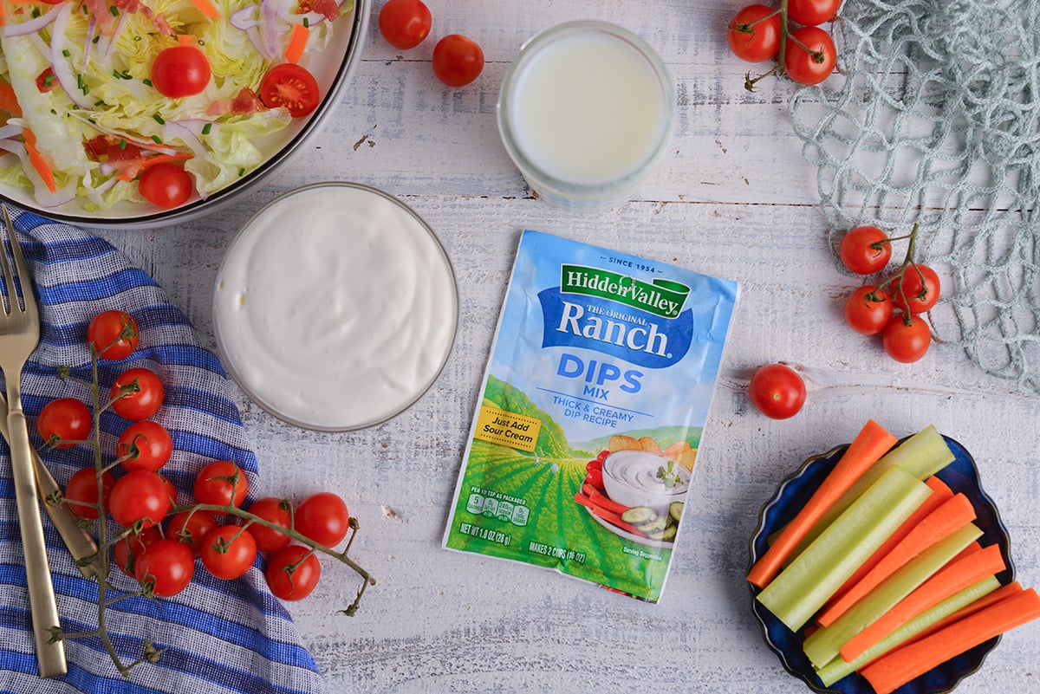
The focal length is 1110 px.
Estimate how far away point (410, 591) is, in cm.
50.2
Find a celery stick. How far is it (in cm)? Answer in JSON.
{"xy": [842, 548], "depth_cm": 47.0}
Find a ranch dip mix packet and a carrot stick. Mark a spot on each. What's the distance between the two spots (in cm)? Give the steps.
Ranch dip mix packet: at (591, 415), depth: about 50.0 cm
Carrot stick: at (822, 499), depth: about 47.4 cm
Gap in the image plane: about 10.3 cm
Depth gap = 50.0 - 47.4 = 2.6 cm
Total distance = sqrt(gap in the image plane^2 + depth gap^2) = sqrt(10.3^2 + 2.6^2) = 10.6 cm
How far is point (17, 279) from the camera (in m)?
0.49
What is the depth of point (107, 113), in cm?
45.2
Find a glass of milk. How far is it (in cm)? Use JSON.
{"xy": [587, 114], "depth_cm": 46.3}
